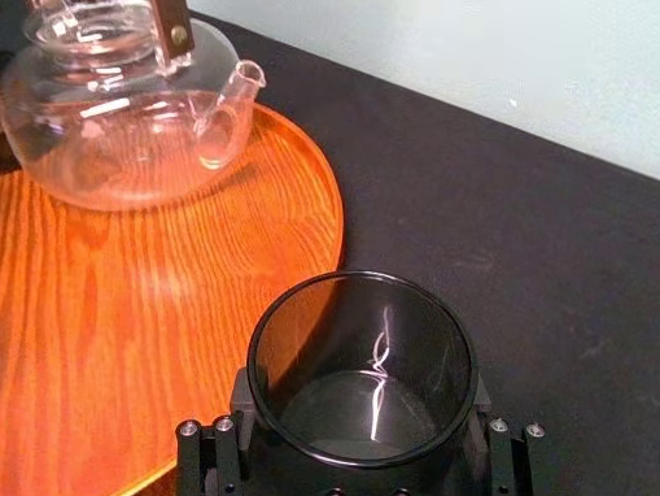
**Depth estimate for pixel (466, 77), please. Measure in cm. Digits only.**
39.1

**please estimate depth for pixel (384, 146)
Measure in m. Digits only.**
0.360

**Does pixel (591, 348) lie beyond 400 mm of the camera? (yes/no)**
No.

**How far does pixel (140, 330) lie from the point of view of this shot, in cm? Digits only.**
24.2

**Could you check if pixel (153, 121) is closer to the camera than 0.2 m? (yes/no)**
No.

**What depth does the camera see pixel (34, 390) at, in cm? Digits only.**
22.1

